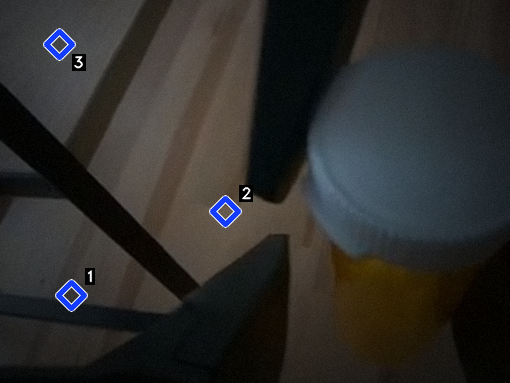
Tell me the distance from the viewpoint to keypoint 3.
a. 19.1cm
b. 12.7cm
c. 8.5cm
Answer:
a.
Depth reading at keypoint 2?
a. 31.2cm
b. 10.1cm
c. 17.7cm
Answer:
a.
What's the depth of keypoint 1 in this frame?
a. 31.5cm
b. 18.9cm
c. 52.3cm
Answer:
a.
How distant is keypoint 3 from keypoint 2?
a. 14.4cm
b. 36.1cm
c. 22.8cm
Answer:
a.
